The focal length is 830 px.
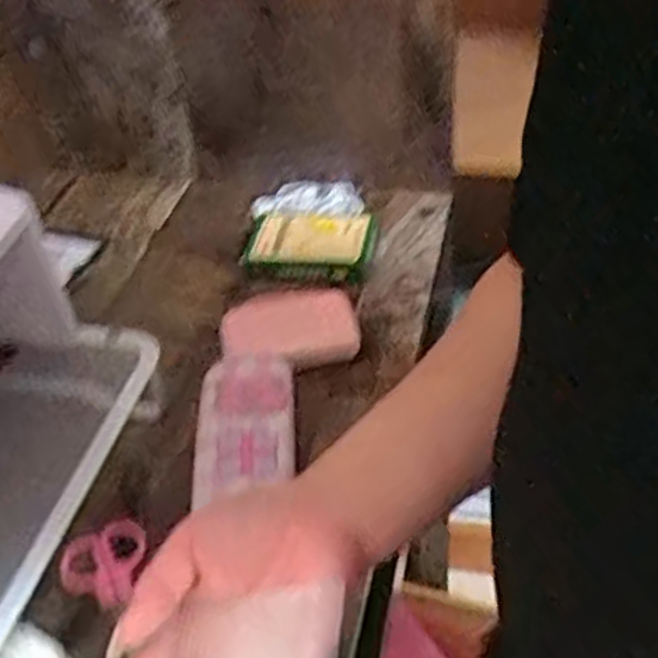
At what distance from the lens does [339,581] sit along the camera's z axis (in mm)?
359

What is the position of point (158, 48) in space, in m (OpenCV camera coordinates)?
(-0.149, -0.246, 0.735)

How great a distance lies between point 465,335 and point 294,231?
313 mm

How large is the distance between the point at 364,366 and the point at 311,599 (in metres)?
0.27

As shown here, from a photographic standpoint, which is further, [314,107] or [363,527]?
[314,107]

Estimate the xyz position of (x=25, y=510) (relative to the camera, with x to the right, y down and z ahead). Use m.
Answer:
(-0.190, 0.113, 0.520)

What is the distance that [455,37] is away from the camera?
0.70 meters

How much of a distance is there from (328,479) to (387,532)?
37 mm

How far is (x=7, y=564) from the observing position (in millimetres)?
514

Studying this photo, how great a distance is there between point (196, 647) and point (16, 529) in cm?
20.8

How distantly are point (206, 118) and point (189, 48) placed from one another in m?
0.08

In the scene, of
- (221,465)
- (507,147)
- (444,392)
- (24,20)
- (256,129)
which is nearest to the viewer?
(444,392)

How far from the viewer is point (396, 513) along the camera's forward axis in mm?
378

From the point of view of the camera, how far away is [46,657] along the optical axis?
436 mm

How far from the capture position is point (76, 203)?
793mm

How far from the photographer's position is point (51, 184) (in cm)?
78.0

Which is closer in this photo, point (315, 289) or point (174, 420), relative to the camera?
point (174, 420)

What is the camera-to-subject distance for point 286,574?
0.37m

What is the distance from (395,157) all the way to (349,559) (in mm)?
514

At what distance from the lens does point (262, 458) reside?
50.6 centimetres

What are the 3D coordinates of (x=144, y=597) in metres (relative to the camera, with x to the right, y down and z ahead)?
(-0.081, 0.119, 0.367)

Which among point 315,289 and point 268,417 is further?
point 315,289

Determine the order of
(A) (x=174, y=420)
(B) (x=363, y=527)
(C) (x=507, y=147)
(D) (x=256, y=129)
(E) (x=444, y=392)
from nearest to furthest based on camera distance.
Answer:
1. (B) (x=363, y=527)
2. (E) (x=444, y=392)
3. (A) (x=174, y=420)
4. (D) (x=256, y=129)
5. (C) (x=507, y=147)
